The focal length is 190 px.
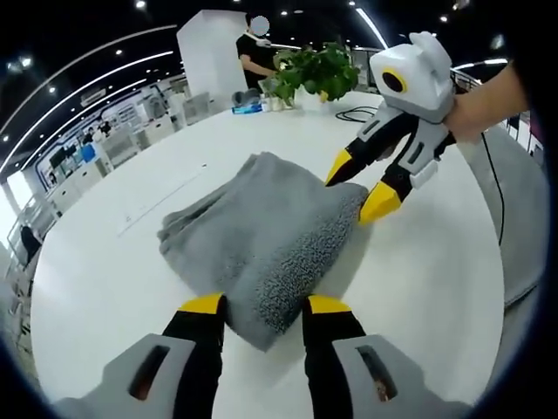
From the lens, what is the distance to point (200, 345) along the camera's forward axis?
0.057 m

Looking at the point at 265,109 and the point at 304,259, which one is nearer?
the point at 304,259

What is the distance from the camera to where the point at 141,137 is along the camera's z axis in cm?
185.6

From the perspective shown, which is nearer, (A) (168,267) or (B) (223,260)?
(B) (223,260)

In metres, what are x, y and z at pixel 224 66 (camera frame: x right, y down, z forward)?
(-0.749, -2.303, 2.210)

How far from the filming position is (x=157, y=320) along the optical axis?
13.9 cm

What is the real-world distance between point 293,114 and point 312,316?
2.303ft

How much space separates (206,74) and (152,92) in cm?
356.9

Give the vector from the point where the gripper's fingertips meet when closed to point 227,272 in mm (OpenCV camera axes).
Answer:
(-30, -5, 5)

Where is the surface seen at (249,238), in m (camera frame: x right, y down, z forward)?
(-0.018, 0.023, 0.152)

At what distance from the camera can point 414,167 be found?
0.122 metres

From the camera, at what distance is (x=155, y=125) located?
1910mm

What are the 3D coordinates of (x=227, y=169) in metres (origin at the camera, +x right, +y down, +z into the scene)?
(-0.085, -0.082, 0.350)

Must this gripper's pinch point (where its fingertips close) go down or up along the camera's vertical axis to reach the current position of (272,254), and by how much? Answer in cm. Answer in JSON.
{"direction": "up", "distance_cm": 2.0}

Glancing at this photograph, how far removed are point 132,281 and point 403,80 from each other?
1.206 feet

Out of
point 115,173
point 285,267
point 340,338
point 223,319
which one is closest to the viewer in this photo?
point 340,338

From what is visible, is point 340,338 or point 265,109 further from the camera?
point 265,109

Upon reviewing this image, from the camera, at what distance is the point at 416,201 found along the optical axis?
0.691ft

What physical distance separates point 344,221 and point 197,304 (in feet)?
0.442

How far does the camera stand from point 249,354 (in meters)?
0.114

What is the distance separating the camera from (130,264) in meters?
0.200

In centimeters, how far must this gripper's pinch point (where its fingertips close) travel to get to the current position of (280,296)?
2.2

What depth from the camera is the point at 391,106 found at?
15.4cm

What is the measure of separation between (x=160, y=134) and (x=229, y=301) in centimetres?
262.9

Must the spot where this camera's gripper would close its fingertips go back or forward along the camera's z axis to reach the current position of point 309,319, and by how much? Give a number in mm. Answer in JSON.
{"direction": "back", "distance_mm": 44}

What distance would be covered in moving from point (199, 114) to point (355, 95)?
2.151 m

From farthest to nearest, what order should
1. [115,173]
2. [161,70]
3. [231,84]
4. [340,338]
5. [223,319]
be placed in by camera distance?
[161,70] → [231,84] → [115,173] → [223,319] → [340,338]
